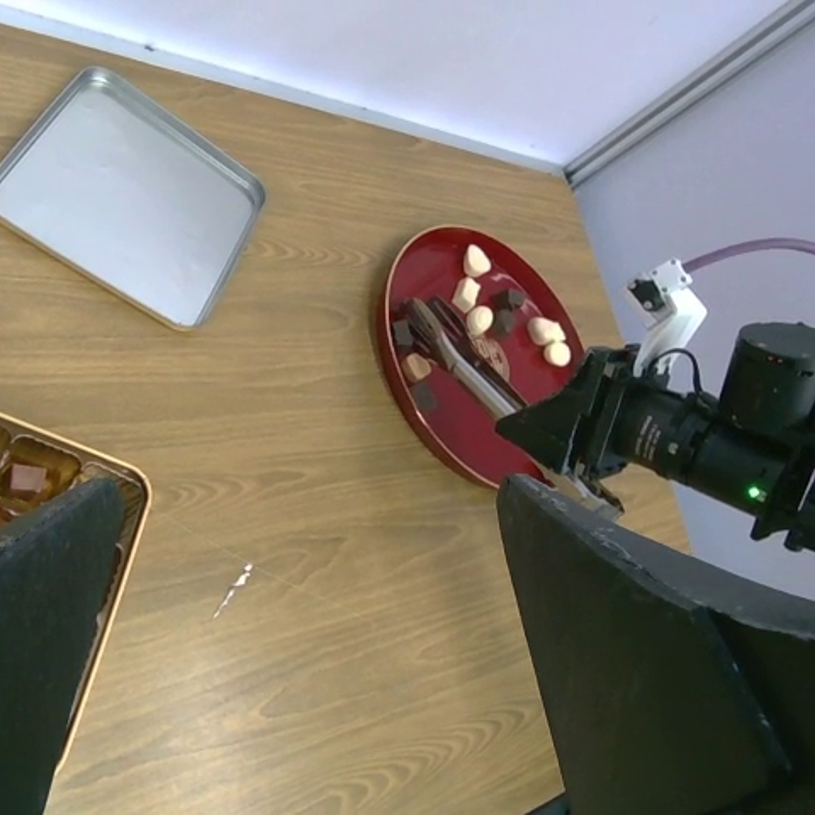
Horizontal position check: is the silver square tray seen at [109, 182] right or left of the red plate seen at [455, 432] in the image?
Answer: left
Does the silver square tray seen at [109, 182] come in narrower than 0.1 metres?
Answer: Nope.
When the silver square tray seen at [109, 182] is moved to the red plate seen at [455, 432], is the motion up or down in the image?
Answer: down
